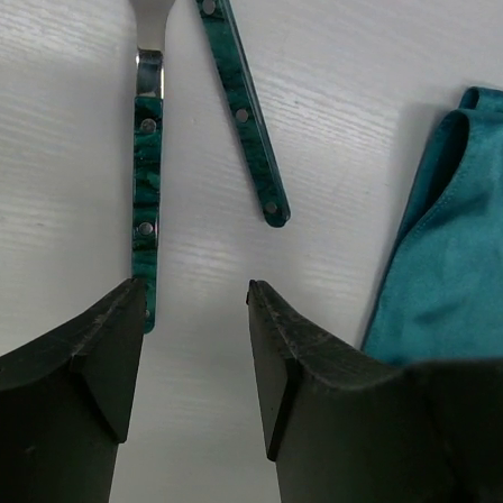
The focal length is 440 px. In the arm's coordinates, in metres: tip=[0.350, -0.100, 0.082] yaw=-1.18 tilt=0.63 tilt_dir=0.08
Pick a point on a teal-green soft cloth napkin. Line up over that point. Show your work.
Teal-green soft cloth napkin: at (475, 286)
Where the gripper would land: (170, 232)
Offset right in the image ≈ 0.187 m
Offset up in the image ≈ -0.050 m
Image right, in the arm's axes = (cos(yaw), sin(yaw)) = (cos(-1.18), sin(-1.18)) = (0.381, -0.925)
Image up, in the arm's axes = (-sin(yaw), cos(yaw)) = (0.925, 0.381)
Move = offset right × image right + offset up × image up = 0.187 × (0.381, -0.925) + (-0.050) × (0.925, 0.381) = (0.025, -0.192) m
Target = tip + move = (0.350, -0.100) + (0.025, -0.192) = (0.375, -0.292) m
Length of the move = √(0.025² + (-0.192)²) = 0.194 m
Lined up before moving (within 0.02 m)? 0.194 ≥ 0.02, so no
